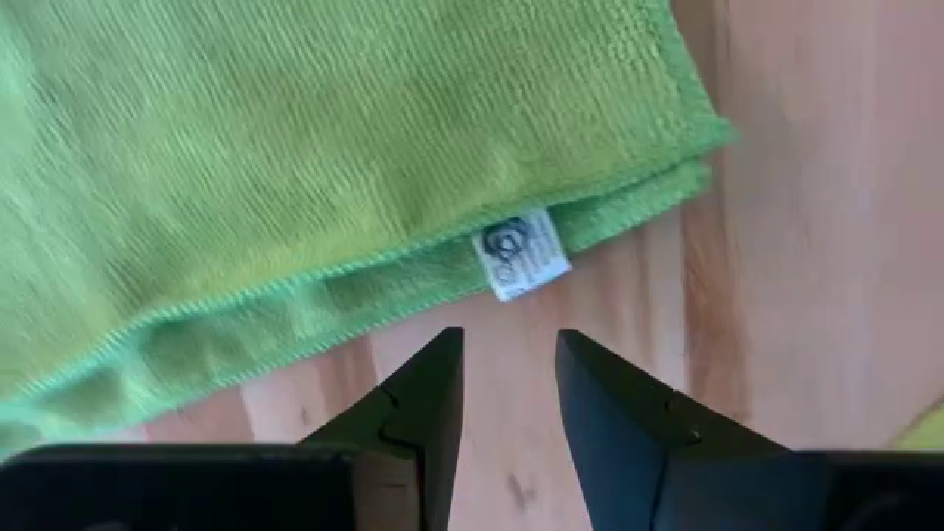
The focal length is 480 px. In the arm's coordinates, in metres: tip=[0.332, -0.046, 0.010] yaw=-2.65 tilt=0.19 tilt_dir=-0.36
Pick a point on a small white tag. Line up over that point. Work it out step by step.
Small white tag: at (519, 250)
Where the gripper would land: (524, 318)
Gap right in the picture ≈ 0.000 m
Gap up in the picture ≈ 0.021 m
Picture right, in the arm's axes = (cos(yaw), sin(yaw)) = (cos(-2.65), sin(-2.65)) = (-0.882, -0.472)
Picture up, in the arm's axes = (-sin(yaw), cos(yaw)) = (0.472, -0.882)
Move = gap right × picture right + gap up × picture up = 0.000 × (-0.882, -0.472) + 0.021 × (0.472, -0.882) = (0.010, -0.019) m
Target = tip + move = (0.332, -0.046) + (0.010, -0.019) = (0.342, -0.065) m
Length of the move = √(0.010² + (-0.019)²) = 0.021 m
Already lined up (within 0.02 m)? 0.021 ≥ 0.02, so no
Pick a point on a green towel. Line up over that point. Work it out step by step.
Green towel: at (267, 149)
Where the gripper would land: (524, 318)
Gap right in the picture ≈ -0.067 m
Gap up in the picture ≈ 0.047 m
Picture right, in the arm's axes = (cos(yaw), sin(yaw)) = (cos(-2.65), sin(-2.65)) = (-0.882, -0.472)
Picture up, in the arm's axes = (-sin(yaw), cos(yaw)) = (0.472, -0.882)
Move = gap right × picture right + gap up × picture up = -0.067 × (-0.882, -0.472) + 0.047 × (0.472, -0.882) = (0.081, -0.010) m
Target = tip + move = (0.332, -0.046) + (0.081, -0.010) = (0.413, -0.056) m
Length of the move = √(0.081² + (-0.010)²) = 0.082 m
Already lined up (within 0.02 m)? 0.082 ≥ 0.02, so no
